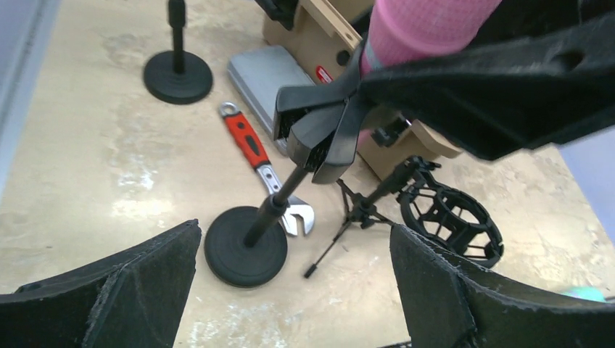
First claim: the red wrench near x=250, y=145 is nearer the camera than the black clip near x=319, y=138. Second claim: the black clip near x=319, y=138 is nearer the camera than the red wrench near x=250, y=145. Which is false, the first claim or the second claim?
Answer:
the first claim
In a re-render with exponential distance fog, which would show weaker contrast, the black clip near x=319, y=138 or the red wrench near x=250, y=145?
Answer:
the red wrench
